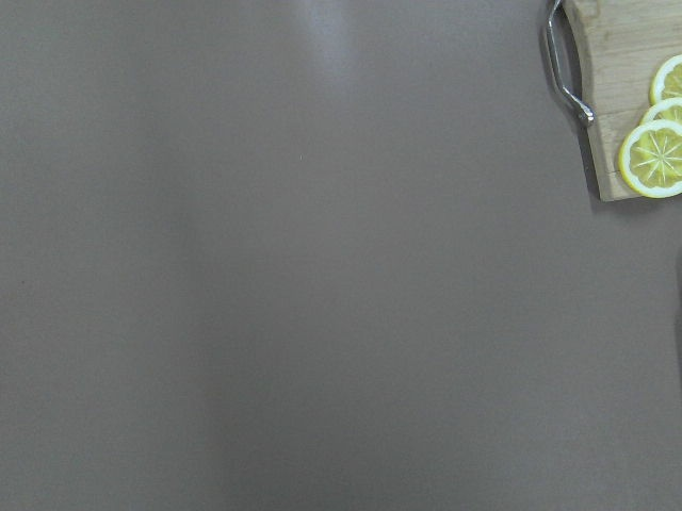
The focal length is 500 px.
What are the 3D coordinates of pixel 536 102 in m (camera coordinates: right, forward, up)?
(0.153, 0.388, 0.122)

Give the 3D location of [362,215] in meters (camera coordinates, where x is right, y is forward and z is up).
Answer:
(0.016, 0.381, 0.033)

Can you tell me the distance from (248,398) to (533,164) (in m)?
0.282

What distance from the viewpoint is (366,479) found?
1.215 ft

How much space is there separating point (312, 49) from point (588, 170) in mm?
235

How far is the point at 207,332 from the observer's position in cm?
37.3

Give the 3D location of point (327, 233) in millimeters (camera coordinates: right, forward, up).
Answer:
(-11, 379, 19)

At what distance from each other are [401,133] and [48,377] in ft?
1.060

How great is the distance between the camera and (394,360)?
0.376 meters

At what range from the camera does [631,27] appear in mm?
376

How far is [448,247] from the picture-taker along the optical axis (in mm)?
381

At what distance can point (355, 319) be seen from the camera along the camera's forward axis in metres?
0.376

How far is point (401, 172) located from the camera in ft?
1.257

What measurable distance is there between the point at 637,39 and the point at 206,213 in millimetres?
354

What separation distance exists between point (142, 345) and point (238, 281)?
0.085 metres

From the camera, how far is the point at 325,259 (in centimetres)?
37.8

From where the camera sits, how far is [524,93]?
0.388m

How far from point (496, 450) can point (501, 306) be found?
0.109m
